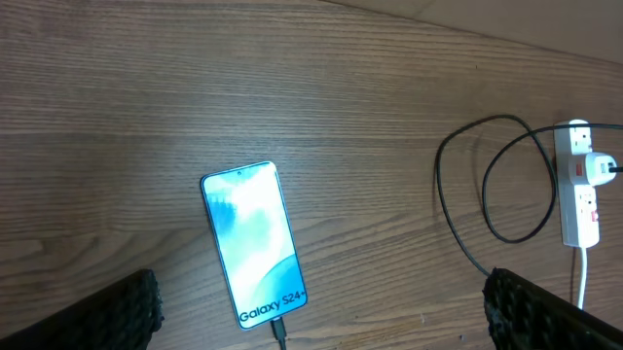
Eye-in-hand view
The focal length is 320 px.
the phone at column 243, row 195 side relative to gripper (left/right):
left
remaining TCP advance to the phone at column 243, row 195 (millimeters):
203
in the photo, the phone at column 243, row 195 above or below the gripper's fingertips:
above
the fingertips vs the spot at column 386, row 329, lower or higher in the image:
higher
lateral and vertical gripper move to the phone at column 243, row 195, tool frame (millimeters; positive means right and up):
-68, -85
